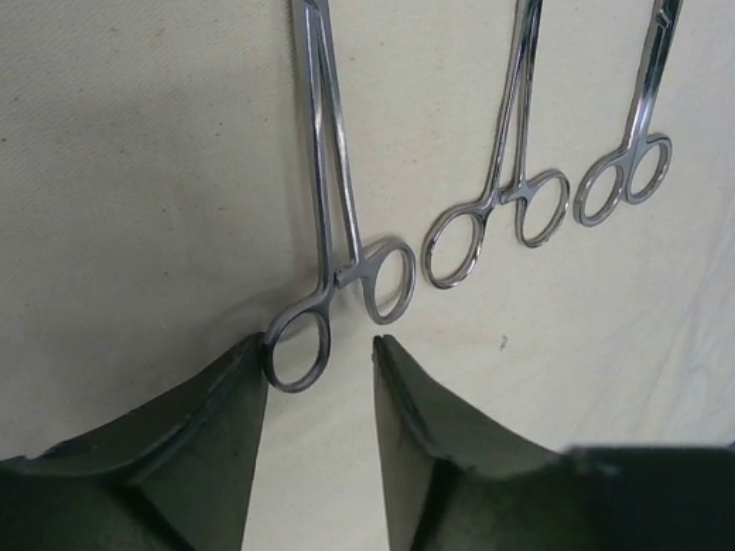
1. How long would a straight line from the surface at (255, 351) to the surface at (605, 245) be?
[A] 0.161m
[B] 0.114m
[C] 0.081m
A
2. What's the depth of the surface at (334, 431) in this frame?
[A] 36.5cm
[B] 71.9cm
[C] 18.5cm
C
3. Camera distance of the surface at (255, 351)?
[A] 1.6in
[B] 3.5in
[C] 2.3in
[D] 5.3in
D
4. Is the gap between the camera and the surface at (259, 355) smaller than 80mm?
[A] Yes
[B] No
B
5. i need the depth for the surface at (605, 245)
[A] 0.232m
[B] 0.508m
A
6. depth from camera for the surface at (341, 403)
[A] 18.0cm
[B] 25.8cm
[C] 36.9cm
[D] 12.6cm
A
